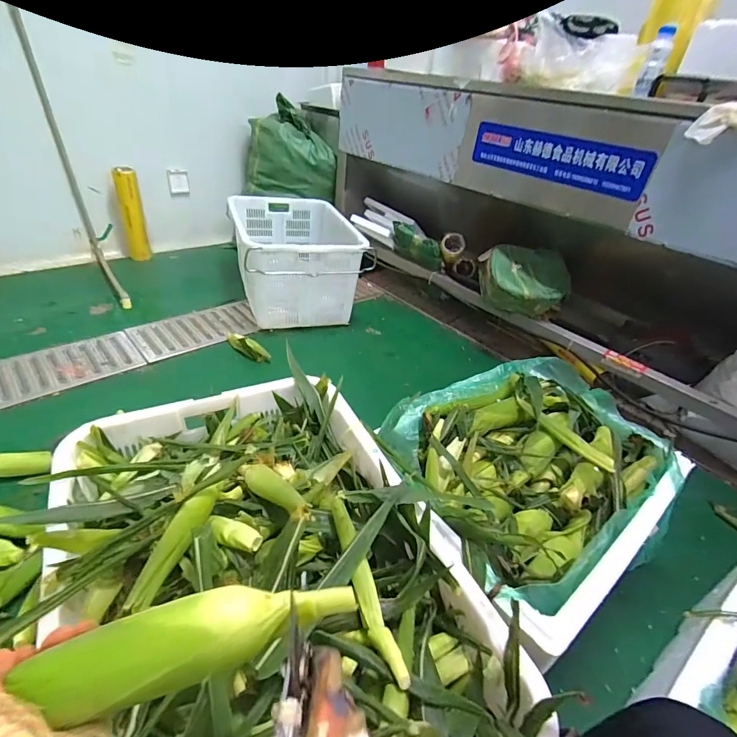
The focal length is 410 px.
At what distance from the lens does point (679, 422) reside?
4.551 ft

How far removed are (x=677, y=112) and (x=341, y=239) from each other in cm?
111.7

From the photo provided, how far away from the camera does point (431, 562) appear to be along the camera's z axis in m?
0.56

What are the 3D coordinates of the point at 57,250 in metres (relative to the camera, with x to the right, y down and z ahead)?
(-1.386, -0.528, 1.846)

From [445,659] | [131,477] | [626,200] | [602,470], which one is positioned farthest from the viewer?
[626,200]

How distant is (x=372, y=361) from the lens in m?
1.56

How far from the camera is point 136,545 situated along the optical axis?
20.59 inches

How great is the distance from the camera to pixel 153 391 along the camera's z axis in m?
1.40

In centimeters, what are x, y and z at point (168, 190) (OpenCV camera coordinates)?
(-100.4, -89.5, 207.5)

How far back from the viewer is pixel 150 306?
1734 millimetres

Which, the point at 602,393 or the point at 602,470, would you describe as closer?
the point at 602,470

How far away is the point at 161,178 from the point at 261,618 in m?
2.26

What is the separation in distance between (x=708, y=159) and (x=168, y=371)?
1.75 metres

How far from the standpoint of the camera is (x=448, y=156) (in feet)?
5.27

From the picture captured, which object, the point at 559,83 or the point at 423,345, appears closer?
the point at 559,83

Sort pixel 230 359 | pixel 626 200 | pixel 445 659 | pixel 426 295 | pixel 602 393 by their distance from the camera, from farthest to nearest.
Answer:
pixel 426 295 > pixel 230 359 > pixel 626 200 > pixel 602 393 > pixel 445 659

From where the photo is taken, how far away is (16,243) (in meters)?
1.73

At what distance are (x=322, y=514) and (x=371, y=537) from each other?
8.3 cm

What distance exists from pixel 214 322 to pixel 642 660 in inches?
63.76

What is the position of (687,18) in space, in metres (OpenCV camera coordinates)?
(0.897, -0.984, 1.162)

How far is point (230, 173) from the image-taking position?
7.322ft

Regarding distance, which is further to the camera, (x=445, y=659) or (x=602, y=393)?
(x=602, y=393)

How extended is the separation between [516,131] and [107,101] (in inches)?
67.25
